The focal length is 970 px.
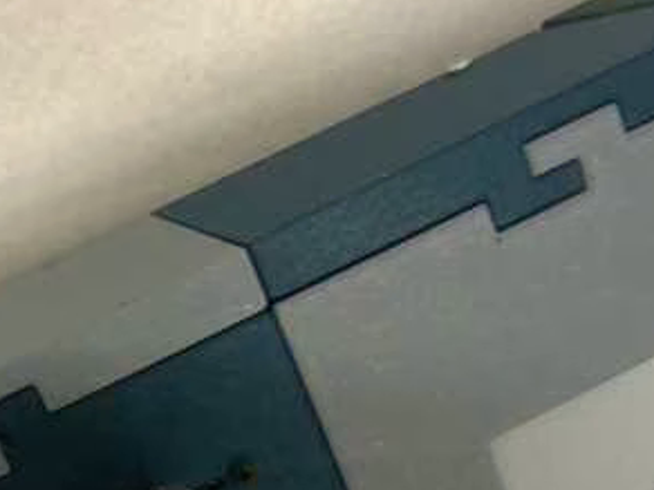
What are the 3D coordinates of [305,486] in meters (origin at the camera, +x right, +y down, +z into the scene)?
(-0.003, 0.038, 0.154)

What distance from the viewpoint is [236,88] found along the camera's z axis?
23.2cm

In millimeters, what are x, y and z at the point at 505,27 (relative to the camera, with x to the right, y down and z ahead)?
(40, -51, 255)

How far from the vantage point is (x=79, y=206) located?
22.1 centimetres

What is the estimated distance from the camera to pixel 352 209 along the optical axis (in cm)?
15.2

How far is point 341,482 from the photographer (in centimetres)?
15.6

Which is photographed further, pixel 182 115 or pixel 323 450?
pixel 182 115

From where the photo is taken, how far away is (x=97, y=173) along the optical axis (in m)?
0.222

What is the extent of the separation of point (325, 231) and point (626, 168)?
0.049 metres

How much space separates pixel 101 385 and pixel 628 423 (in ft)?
0.292

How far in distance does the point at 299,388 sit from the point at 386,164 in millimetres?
38

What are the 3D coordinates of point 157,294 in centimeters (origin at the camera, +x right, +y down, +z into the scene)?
(-2.5, 0.7, 14.2)

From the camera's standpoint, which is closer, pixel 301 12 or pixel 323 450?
pixel 323 450

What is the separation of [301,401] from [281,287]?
0.018 meters

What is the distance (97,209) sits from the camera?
8.77 inches

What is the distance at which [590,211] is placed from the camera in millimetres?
167

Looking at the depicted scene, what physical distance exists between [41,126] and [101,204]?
0.89 inches

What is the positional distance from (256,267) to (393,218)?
0.074ft

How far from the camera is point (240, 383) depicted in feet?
0.486

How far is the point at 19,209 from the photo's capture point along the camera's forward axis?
21.6 centimetres
